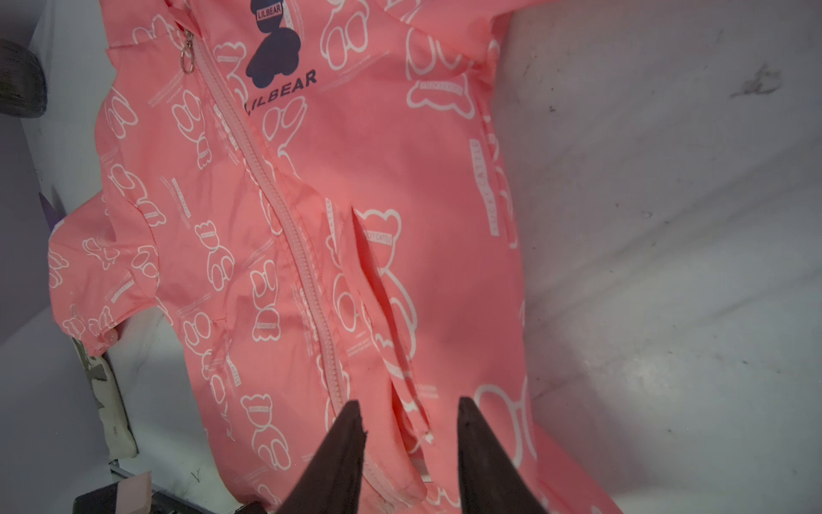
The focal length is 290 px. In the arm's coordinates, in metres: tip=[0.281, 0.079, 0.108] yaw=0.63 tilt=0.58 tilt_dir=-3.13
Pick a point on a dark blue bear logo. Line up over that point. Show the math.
Dark blue bear logo: pixel (275, 58)
Spot straight below the gripper: (436, 381)
Error right in the image ≈ -0.136 m
Error up in the image ≈ 0.158 m
Image right, in the arm's axes = (cos(yaw), sin(yaw)) = (cos(0.63), sin(0.63)) = (0.808, 0.589)
Image up, in the arm's axes = (-sin(yaw), cos(yaw)) = (-0.589, 0.808)
Move = error right × image right + error up × image up = -0.136 × (0.808, 0.589) + 0.158 × (-0.589, 0.808) = (-0.203, 0.048) m
Target = tip + move = (0.281, 0.079) + (-0.203, 0.048) = (0.078, 0.127) m
Distance to move = √((-0.203)² + 0.048²) = 0.209 m
Lined up before moving (within 0.02 m)? 0.209 ≥ 0.02, so no
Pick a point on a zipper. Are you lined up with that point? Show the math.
Zipper: pixel (195, 47)
Spot straight below the gripper: (436, 381)
Error right in the image ≈ -0.233 m
Error up in the image ≈ 0.186 m
Image right, in the arm's axes = (cos(yaw), sin(yaw)) = (cos(0.63), sin(0.63)) = (0.808, 0.589)
Image up, in the arm's axes = (-sin(yaw), cos(yaw)) = (-0.589, 0.808)
Move = error right × image right + error up × image up = -0.233 × (0.808, 0.589) + 0.186 × (-0.589, 0.808) = (-0.298, 0.013) m
Target = tip + move = (0.281, 0.079) + (-0.298, 0.013) = (-0.017, 0.092) m
Distance to move = √((-0.298)² + 0.013²) = 0.298 m
Lined up (within 0.02 m)? 0.298 ≥ 0.02, so no
